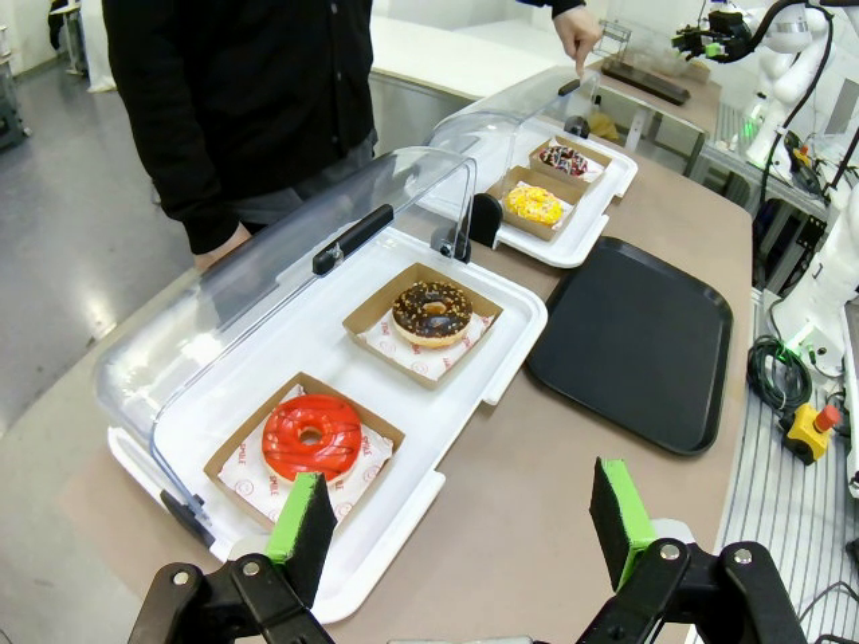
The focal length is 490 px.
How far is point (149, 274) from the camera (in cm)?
176.1
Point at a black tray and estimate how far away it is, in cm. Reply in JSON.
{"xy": [634, 341], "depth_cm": 60.8}
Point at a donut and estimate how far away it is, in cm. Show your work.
Position in the image: (312, 435)
Edge pixels: (263, 435), (361, 439)
Size in pixels = √((361 - 263)² + (439 - 435)²) = 98 px
Real size ≈ 9.2 cm
Depth = focal length · real size / size in pixels = 490 · 9.2 / 98 = 46.0 cm
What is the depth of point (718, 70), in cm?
213.6
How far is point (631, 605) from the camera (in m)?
0.075
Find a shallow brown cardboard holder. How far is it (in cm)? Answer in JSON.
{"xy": [377, 423], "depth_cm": 45.8}
